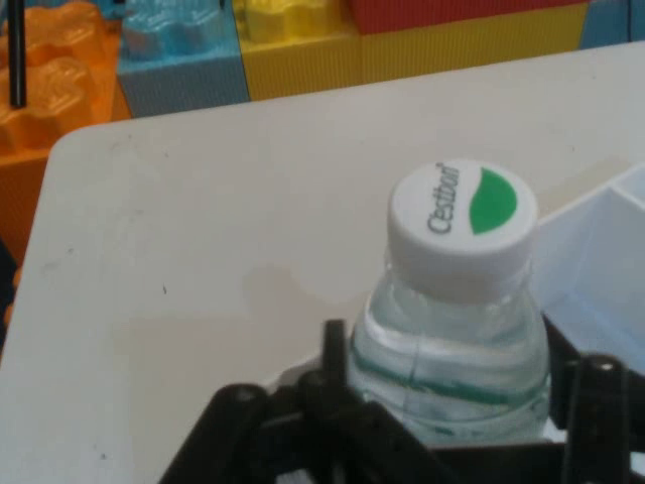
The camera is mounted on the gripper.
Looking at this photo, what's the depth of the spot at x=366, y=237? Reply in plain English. The depth is 0.391 metres.
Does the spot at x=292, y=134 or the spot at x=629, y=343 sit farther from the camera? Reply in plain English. The spot at x=292, y=134 is deeper.
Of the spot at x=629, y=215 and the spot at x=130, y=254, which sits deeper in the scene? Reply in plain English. The spot at x=130, y=254 is deeper.
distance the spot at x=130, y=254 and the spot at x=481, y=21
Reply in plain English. ~0.561 metres
